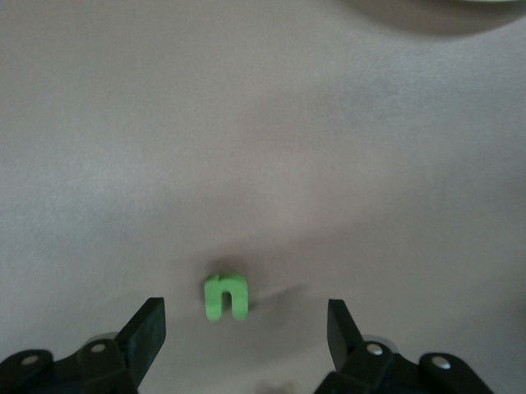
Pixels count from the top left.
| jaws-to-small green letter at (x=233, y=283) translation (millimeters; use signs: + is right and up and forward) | (-7, 17, 8) |
